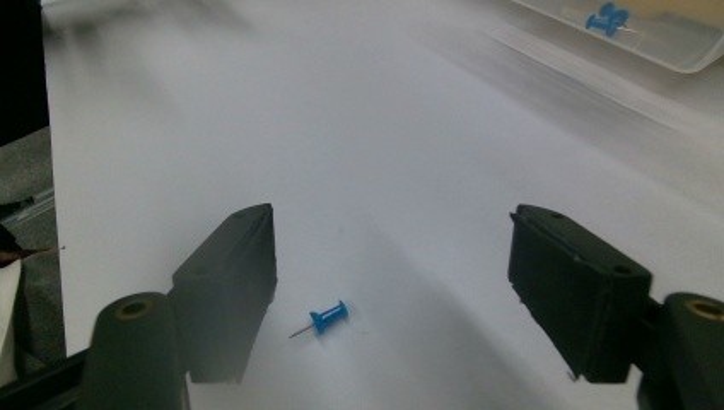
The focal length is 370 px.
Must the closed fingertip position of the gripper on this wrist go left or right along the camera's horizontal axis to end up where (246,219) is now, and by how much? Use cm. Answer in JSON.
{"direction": "left", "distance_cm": 3.7}

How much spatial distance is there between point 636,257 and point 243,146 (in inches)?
7.40

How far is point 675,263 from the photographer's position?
0.133m

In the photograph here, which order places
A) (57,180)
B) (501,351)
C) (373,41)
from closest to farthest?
(501,351)
(57,180)
(373,41)

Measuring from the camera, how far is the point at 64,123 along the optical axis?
0.792 feet

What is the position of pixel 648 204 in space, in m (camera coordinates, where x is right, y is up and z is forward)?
(0.116, 0.000, 0.149)

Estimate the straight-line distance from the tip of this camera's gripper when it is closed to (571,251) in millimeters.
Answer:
51

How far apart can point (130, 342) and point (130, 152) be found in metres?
0.195

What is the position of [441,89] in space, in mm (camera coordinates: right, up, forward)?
(46, 65, 211)

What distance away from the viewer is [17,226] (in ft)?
3.552

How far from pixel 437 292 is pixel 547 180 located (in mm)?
73

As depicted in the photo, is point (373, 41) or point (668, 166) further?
point (373, 41)

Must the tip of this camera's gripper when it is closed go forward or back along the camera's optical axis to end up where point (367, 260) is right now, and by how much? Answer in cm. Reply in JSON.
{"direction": "forward", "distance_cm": 4.0}

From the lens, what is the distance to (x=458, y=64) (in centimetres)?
22.3

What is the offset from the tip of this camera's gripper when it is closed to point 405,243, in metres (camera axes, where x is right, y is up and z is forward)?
(0.010, -0.010, 0.042)

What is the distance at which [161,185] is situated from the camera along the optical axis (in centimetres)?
19.6

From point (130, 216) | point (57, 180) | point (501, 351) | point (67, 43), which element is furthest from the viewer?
point (67, 43)

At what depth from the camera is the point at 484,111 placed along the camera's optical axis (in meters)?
0.195

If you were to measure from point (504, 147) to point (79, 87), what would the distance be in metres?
0.292

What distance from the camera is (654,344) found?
2.37 inches

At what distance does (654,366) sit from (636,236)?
4.00 inches

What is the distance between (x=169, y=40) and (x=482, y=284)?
0.295m

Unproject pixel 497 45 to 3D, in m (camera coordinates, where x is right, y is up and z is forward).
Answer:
(0.085, 0.099, 0.229)

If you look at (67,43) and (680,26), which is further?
(67,43)

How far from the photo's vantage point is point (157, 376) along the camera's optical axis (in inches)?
1.91

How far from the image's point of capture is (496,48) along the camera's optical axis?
22.8 centimetres

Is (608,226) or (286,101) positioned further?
(286,101)
